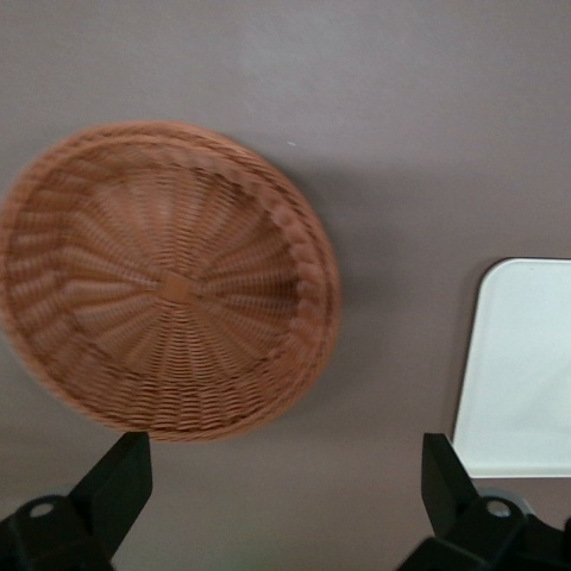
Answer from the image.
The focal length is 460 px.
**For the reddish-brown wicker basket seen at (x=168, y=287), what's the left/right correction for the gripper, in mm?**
left 132

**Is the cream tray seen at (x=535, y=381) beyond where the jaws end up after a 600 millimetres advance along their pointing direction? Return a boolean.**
false

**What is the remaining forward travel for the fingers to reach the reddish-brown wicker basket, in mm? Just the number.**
274

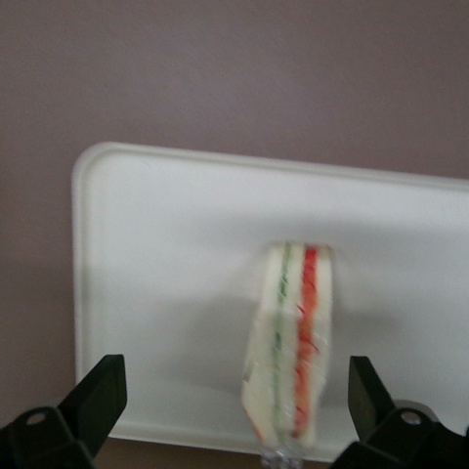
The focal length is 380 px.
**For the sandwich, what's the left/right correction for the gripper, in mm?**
right 28

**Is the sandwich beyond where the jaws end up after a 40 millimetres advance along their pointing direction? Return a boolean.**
true

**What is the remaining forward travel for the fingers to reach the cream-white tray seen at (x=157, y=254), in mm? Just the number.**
160

